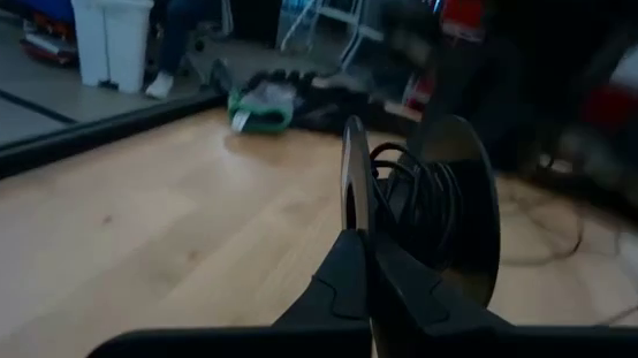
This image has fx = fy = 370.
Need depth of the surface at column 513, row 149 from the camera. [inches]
7.3in.
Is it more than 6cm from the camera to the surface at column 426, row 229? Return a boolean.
True
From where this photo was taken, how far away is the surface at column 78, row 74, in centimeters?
262.7cm.
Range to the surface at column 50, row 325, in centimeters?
19.5cm.
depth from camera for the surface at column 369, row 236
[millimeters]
98mm.
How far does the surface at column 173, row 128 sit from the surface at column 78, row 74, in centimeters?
272.9cm.
